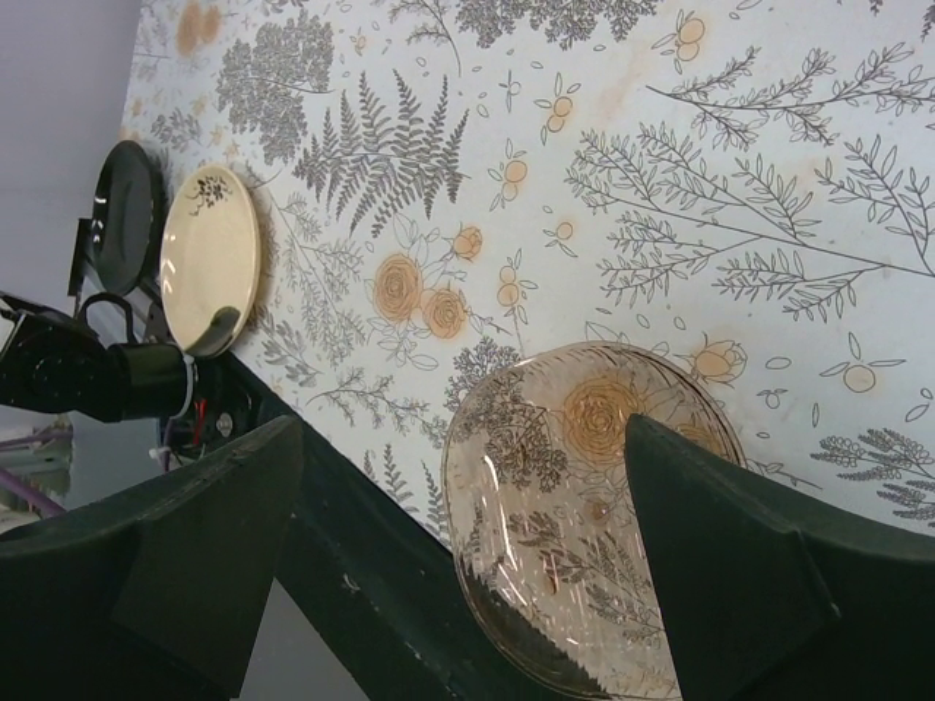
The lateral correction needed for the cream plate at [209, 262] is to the left.
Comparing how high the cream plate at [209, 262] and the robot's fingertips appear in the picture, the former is higher.
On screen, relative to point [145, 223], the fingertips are lower.
